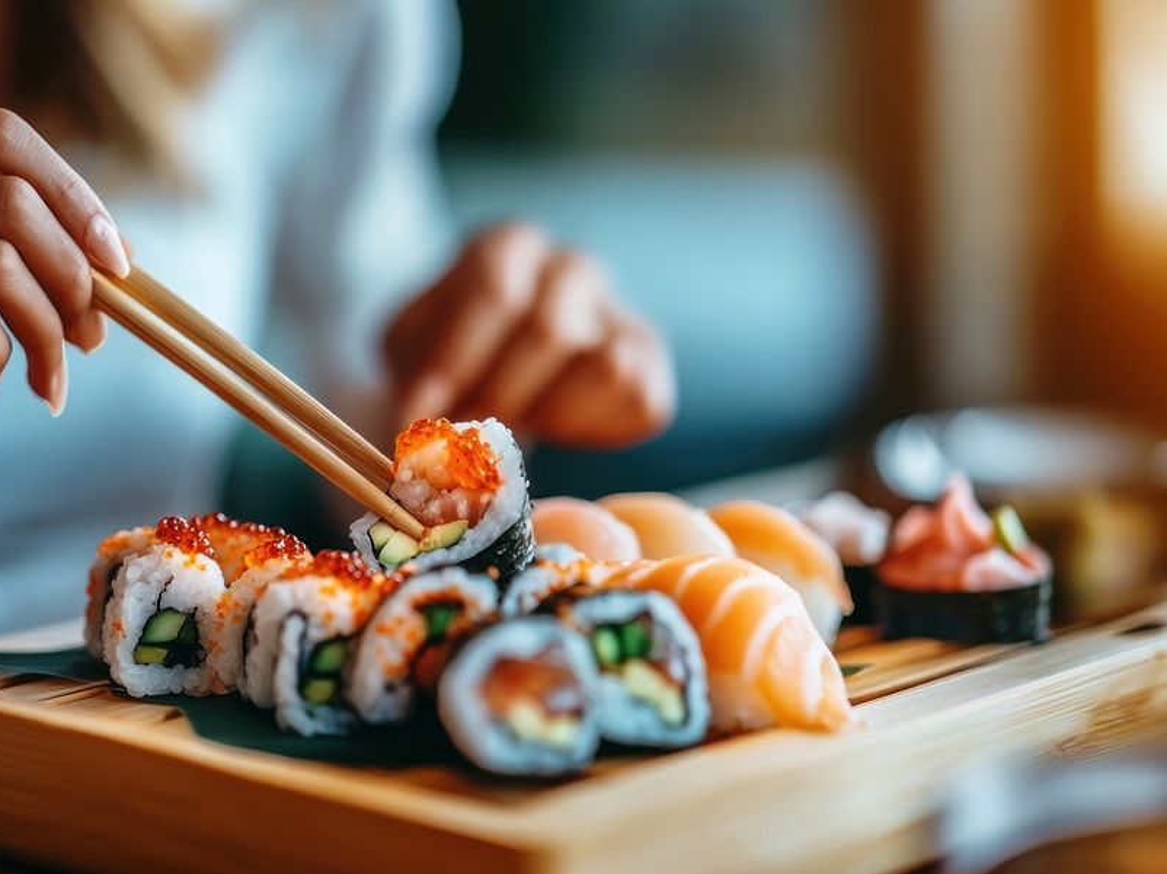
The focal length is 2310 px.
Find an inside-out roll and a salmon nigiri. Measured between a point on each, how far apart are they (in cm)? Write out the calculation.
Inside-out roll: pixel (166, 615), depth ~ 55.6 cm
Salmon nigiri: pixel (750, 643), depth ~ 51.6 cm
Difference in the image plane ~ 13.5 cm
Depth difference = 55.6 - 51.6 = 4.0 cm
Total distance = sqrt(difference in the image plane**2 + depth difference**2) = sqrt(13.5**2 + 4.0**2) = 14.1 cm
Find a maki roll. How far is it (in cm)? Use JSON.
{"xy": [454, 500], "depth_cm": 56.5}
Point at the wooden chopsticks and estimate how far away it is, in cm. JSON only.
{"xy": [136, 291], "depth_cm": 57.3}
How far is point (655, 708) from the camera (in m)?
0.501
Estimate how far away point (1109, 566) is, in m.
0.714
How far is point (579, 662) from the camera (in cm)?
49.1
